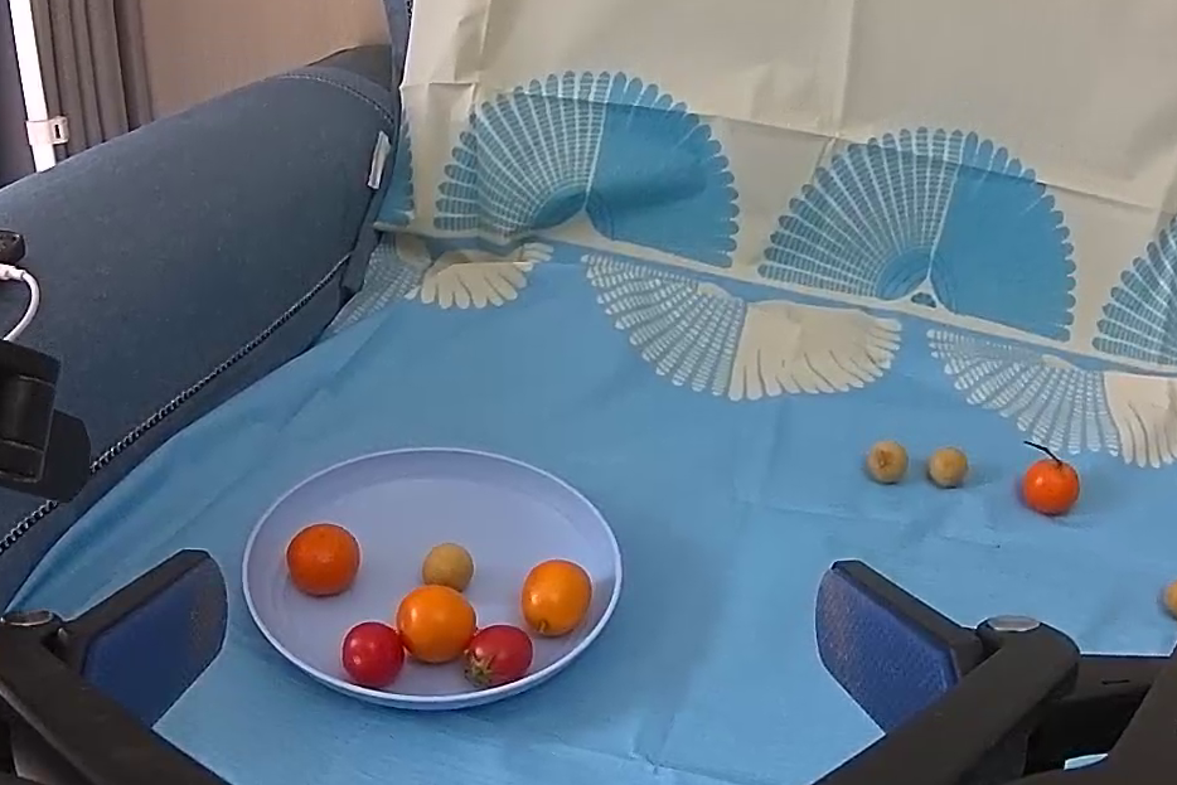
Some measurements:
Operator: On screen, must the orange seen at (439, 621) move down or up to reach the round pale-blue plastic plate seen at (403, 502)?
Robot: up
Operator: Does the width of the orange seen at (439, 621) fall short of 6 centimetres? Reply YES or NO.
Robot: YES
